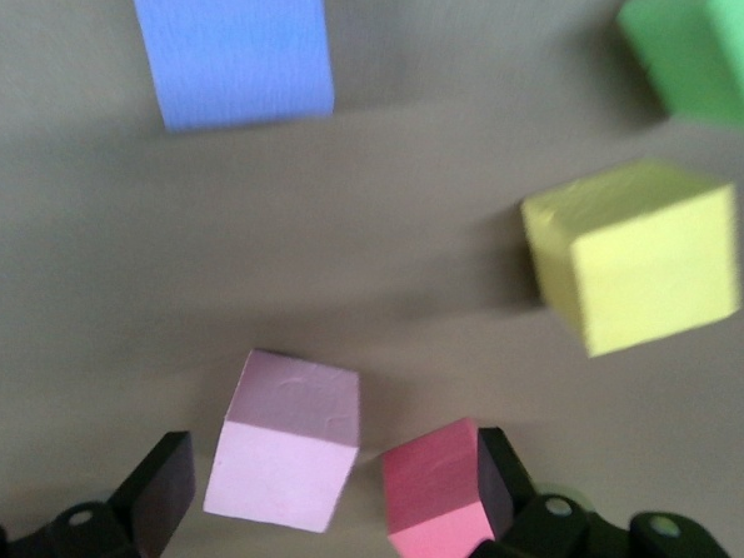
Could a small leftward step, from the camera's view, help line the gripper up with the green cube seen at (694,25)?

no

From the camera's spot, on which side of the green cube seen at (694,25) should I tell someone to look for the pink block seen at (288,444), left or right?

left

